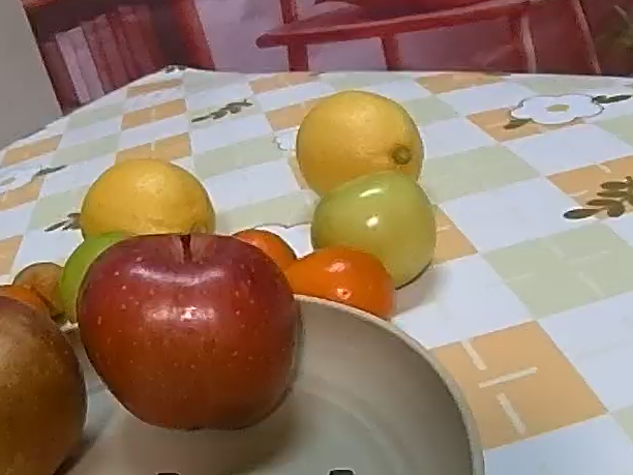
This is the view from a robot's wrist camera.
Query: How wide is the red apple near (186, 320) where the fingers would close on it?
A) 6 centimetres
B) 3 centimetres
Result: A
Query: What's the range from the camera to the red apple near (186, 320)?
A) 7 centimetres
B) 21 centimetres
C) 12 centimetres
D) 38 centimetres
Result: B
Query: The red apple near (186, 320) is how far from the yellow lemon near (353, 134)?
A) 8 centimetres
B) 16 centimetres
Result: B
